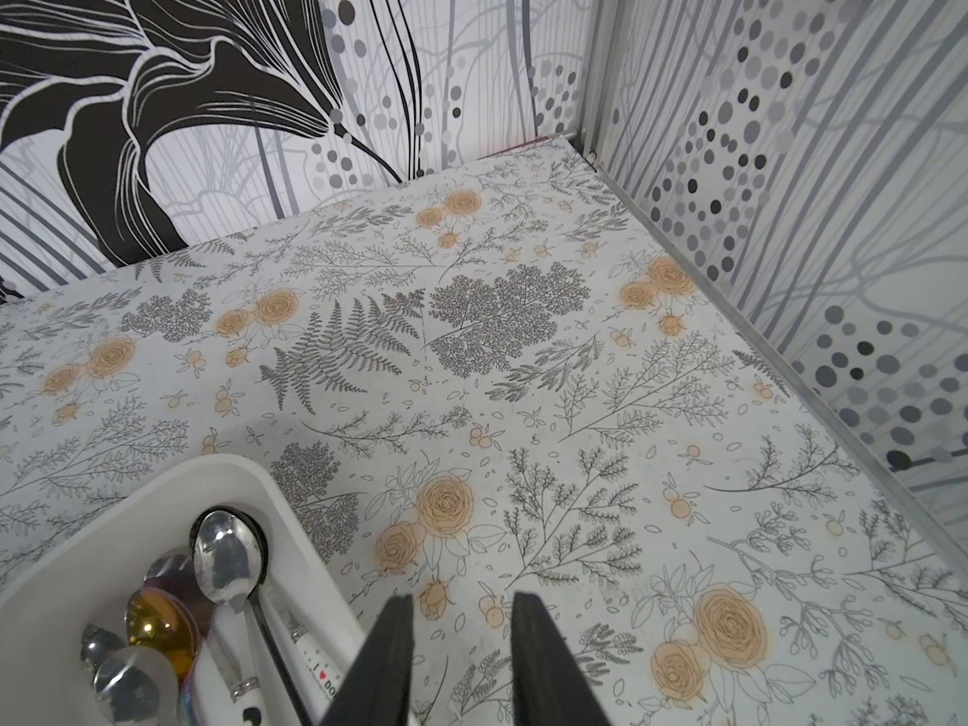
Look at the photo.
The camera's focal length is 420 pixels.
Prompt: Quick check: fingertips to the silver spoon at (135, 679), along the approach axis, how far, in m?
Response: Roughly 0.072 m

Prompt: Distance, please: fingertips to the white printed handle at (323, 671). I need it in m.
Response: Roughly 0.194 m

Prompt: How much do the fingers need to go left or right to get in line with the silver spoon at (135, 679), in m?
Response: 0.179 m to the left

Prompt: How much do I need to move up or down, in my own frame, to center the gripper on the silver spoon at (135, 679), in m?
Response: 0.151 m down

